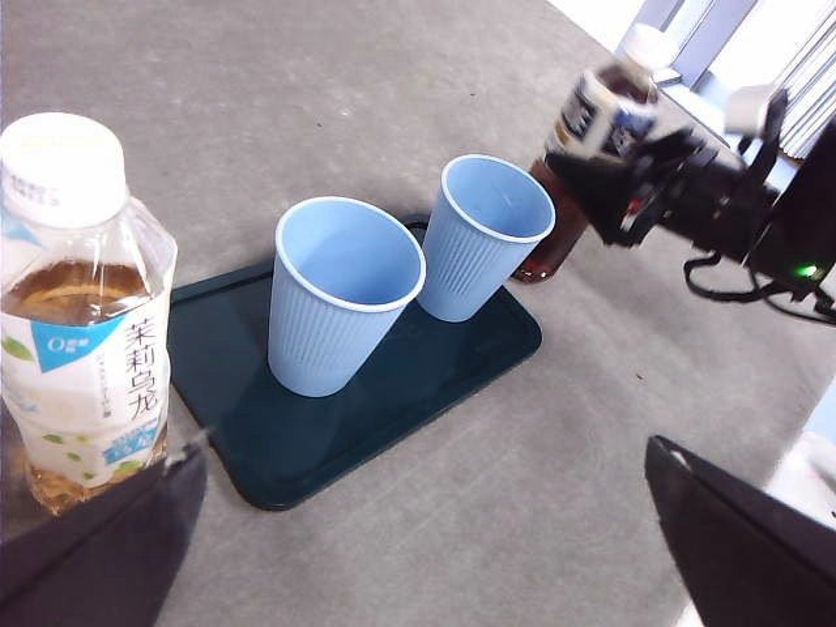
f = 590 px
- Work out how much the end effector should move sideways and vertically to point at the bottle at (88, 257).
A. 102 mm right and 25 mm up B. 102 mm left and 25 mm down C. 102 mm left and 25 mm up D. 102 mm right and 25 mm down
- C
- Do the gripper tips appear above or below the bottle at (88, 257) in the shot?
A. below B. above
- A
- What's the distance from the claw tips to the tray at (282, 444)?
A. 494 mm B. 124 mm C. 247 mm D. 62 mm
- C
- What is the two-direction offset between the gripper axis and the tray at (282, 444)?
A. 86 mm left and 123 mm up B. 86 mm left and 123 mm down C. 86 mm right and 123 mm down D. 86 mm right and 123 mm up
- B
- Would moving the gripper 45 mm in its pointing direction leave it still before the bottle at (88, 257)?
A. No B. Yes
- B
